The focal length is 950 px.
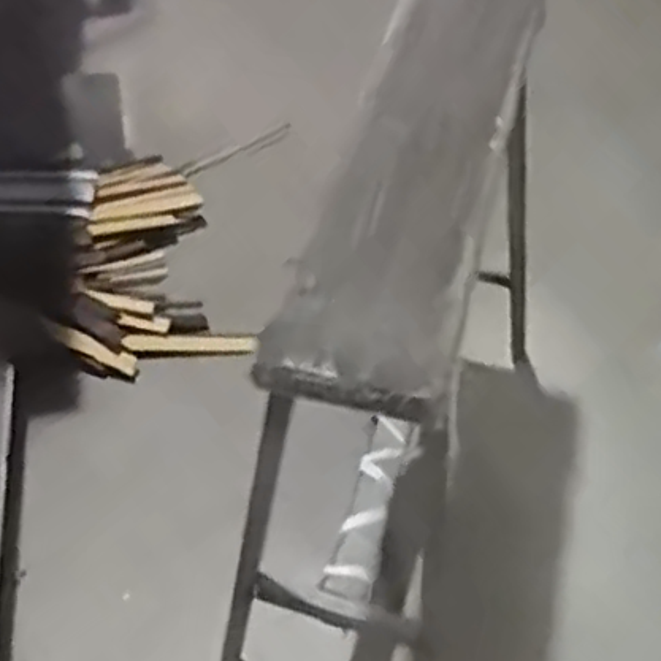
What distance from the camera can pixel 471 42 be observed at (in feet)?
4.137

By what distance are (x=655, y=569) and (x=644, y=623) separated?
0.334 ft

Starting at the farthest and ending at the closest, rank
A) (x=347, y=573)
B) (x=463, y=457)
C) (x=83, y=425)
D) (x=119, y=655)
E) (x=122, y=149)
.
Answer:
(x=122, y=149), (x=463, y=457), (x=83, y=425), (x=119, y=655), (x=347, y=573)

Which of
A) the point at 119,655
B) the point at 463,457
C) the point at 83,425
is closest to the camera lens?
the point at 119,655

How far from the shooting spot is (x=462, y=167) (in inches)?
41.62

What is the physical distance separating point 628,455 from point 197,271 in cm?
96.2

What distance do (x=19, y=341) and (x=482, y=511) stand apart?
984 millimetres

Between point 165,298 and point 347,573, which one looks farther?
point 165,298

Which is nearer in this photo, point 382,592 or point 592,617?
point 382,592

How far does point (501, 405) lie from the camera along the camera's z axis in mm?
1931

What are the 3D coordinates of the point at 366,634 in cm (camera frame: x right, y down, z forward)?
(5.7, 47.1, 148.1)

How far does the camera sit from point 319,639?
1497 mm

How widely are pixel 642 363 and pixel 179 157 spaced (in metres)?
1.217

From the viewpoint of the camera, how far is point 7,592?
146.5 centimetres

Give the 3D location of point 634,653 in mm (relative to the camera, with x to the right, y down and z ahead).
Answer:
(568, 602, 1782)

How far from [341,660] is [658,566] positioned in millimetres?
675

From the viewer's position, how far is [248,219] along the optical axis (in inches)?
83.25

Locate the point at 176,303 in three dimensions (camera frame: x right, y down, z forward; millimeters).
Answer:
(-323, -57, 1987)

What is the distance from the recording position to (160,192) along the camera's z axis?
2134 mm

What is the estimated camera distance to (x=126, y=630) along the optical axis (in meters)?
1.585

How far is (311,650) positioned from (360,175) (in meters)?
0.783

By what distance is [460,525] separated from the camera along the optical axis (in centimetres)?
199.0

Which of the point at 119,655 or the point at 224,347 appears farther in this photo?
the point at 224,347
